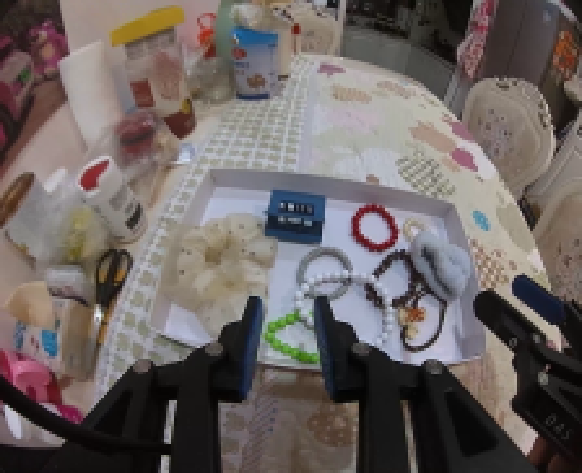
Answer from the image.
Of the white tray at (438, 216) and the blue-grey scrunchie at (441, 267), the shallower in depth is the blue-grey scrunchie.
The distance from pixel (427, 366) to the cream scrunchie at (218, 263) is 0.20 m.
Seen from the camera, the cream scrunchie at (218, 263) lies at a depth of 0.22 m.
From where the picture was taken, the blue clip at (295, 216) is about 0.25 m away.
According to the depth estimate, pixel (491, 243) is 0.29 m from the camera.
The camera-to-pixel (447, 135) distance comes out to 0.46 m.
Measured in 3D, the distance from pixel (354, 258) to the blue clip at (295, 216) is 0.08 m.
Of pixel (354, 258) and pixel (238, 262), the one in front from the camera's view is pixel (238, 262).
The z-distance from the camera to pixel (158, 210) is 0.30 m.
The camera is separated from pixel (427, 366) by 0.06 m.
